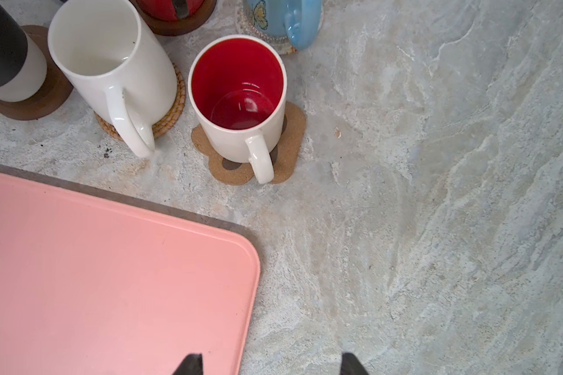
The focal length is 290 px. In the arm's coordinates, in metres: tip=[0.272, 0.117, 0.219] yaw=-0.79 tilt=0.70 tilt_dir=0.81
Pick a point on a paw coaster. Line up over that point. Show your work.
Paw coaster: at (291, 137)
Spot straight below the gripper: (266, 309)
Gap right in the picture ≈ 0.029 m
Gap up in the picture ≈ 0.171 m
Picture right, in the arm's axes = (cos(yaw), sin(yaw)) = (cos(-0.79), sin(-0.79)) = (0.704, -0.710)
Picture up, in the arm's axes = (-sin(yaw), cos(yaw)) = (0.710, 0.704)
Move = gap right × picture right + gap up × picture up = 0.029 × (0.704, -0.710) + 0.171 × (0.710, 0.704) = (0.142, 0.100) m
Goal = tip + move = (0.272, 0.117) + (0.142, 0.100) = (0.414, 0.217) m
Distance to move = √(0.142² + 0.100²) = 0.174 m
Lined up already (within 0.02 m)? 0.174 ≥ 0.02, so no
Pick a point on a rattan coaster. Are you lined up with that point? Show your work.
Rattan coaster: at (164, 124)
Spot straight below the gripper: (266, 309)
Gap right in the picture ≈ -0.113 m
Gap up in the picture ≈ 0.188 m
Picture right, in the arm's axes = (cos(yaw), sin(yaw)) = (cos(-0.79), sin(-0.79)) = (0.704, -0.710)
Picture up, in the arm's axes = (-sin(yaw), cos(yaw)) = (0.710, 0.704)
Move = gap right × picture right + gap up × picture up = -0.113 × (0.704, -0.710) + 0.188 × (0.710, 0.704) = (0.054, 0.213) m
Goal = tip + move = (0.272, 0.117) + (0.054, 0.213) = (0.326, 0.330) m
Distance to move = √(0.054² + 0.213²) = 0.220 m
Lined up (within 0.02 m)? 0.220 ≥ 0.02, so no
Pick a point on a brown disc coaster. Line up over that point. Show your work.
Brown disc coaster: at (43, 91)
Spot straight below the gripper: (266, 309)
Gap right in the picture ≈ -0.251 m
Gap up in the picture ≈ 0.224 m
Picture right, in the arm's axes = (cos(yaw), sin(yaw)) = (cos(-0.79), sin(-0.79)) = (0.704, -0.710)
Picture up, in the arm's axes = (-sin(yaw), cos(yaw)) = (0.710, 0.704)
Move = gap right × picture right + gap up × picture up = -0.251 × (0.704, -0.710) + 0.224 × (0.710, 0.704) = (-0.018, 0.336) m
Goal = tip + move = (0.272, 0.117) + (-0.018, 0.336) = (0.254, 0.453) m
Distance to move = √((-0.018)² + 0.336²) = 0.336 m
Lined up already (within 0.02 m)? 0.336 ≥ 0.02, so no
